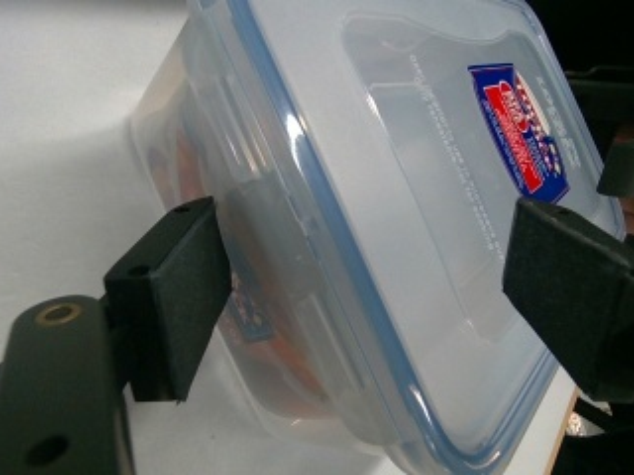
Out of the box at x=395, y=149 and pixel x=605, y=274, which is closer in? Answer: It looks like pixel x=605, y=274 is nearer.
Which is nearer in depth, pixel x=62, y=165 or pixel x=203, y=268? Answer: It's pixel x=203, y=268.
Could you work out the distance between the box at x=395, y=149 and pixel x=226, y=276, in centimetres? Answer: ~4.7 cm
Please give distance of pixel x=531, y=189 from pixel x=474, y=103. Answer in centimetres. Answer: Straight line: 3.3 cm.
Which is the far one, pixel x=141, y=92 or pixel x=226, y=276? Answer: Pixel x=141, y=92, by depth.
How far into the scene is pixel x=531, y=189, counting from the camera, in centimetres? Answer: Around 13.1 cm.
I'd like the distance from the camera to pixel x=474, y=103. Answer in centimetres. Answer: Around 12.3 cm.
